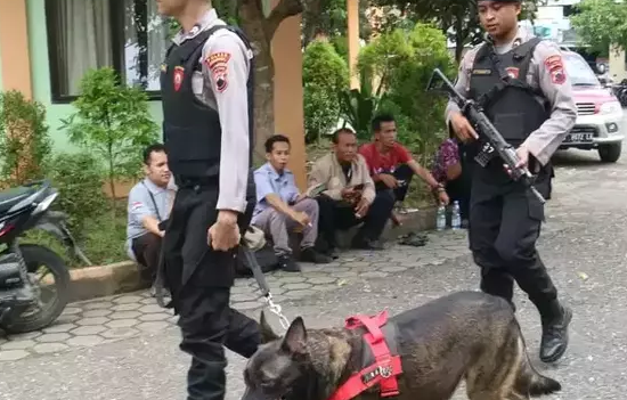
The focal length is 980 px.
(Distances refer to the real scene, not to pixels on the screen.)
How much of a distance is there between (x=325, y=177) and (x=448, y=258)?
4.04 feet

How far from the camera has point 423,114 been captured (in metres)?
11.2

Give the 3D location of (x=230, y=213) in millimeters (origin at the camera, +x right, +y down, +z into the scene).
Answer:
(-299, 50, 3547)

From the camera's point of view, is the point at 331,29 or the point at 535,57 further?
the point at 331,29

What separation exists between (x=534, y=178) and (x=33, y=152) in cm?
540

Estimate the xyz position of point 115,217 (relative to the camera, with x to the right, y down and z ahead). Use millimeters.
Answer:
(-1686, 148, 8373)

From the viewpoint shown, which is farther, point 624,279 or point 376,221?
point 376,221

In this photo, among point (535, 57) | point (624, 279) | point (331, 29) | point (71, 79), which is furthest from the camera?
point (331, 29)

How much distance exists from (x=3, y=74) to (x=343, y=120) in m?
5.04

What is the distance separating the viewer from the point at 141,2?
424 inches

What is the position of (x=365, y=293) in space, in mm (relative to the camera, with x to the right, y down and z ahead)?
(366, 659, 6851)

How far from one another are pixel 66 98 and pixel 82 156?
238 cm

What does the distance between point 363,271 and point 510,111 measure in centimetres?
306

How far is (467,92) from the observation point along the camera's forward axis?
16.0 ft

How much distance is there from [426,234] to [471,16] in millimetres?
2954

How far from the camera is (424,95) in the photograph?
36.6ft

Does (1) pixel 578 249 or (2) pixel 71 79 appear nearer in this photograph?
(1) pixel 578 249

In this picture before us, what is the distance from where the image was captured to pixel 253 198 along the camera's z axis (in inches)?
148

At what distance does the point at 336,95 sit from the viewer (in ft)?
47.4

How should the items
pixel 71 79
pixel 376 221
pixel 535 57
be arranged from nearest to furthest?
pixel 535 57
pixel 376 221
pixel 71 79

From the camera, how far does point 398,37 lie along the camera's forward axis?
43.5ft

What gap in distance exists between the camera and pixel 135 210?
6.70 meters

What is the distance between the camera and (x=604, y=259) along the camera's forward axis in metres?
7.65
